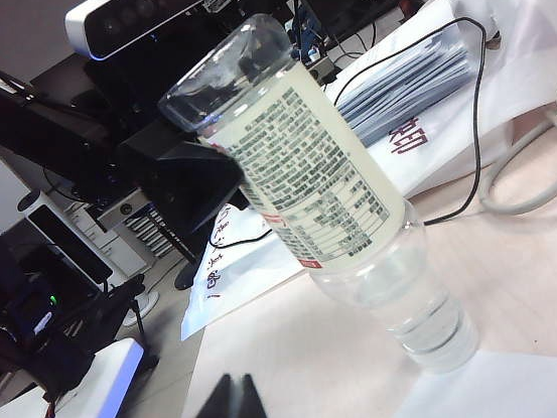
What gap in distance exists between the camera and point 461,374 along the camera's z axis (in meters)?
0.240

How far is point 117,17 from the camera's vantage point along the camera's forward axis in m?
0.225

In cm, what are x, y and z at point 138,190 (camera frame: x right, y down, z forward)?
(-8.0, -1.0, 26.1)

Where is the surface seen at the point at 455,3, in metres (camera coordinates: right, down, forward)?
(0.235, -0.272, 0.605)

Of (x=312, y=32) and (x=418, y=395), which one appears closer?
(x=418, y=395)

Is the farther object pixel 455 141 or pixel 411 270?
pixel 455 141

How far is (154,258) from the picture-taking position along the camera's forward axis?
359.3cm

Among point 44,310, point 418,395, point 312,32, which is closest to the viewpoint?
point 418,395

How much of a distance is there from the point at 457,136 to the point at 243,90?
0.827 ft

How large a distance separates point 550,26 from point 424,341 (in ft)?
0.968

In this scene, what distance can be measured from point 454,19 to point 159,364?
2.068 meters

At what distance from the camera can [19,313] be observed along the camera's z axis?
1.662ft

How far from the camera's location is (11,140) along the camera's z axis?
15.52 inches

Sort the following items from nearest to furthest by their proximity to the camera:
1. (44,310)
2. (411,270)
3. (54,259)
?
1. (411,270)
2. (44,310)
3. (54,259)

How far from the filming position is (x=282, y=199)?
0.190m

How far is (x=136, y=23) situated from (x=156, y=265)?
3434mm

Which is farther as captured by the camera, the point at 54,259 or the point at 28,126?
the point at 54,259

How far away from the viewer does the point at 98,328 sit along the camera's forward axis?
2215mm

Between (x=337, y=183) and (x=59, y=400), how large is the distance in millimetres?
527

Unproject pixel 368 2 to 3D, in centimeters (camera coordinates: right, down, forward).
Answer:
(19.9, -45.8, 101.3)

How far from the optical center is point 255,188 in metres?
0.194

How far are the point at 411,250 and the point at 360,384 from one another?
117mm

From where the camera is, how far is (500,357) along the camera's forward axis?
0.767 feet
